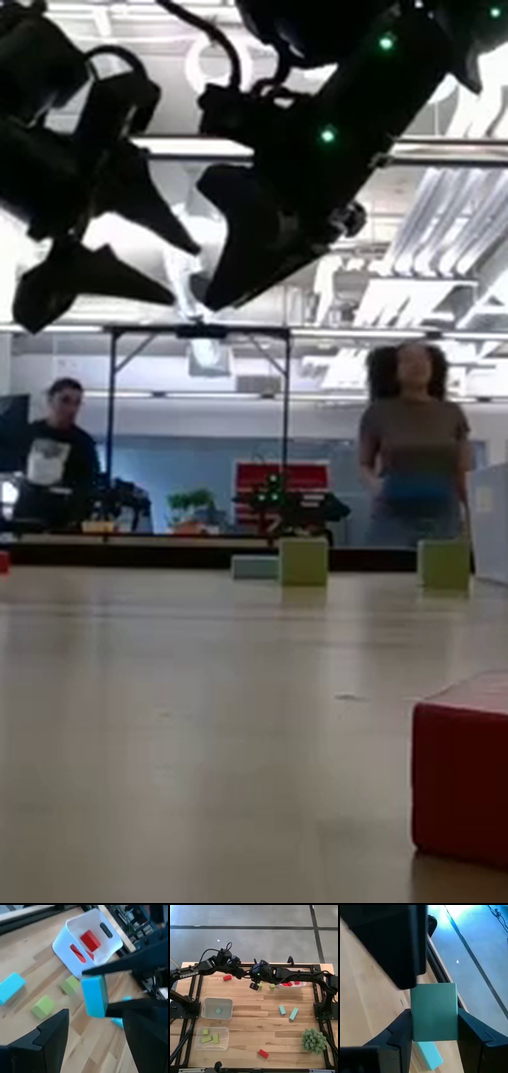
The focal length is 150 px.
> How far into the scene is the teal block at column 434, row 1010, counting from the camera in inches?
~3.8 in
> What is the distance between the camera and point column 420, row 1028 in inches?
~3.7 in
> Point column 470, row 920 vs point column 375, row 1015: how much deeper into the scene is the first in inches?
~80.8 in
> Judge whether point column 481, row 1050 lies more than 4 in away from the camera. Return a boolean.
false
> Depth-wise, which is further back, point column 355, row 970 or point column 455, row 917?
point column 455, row 917
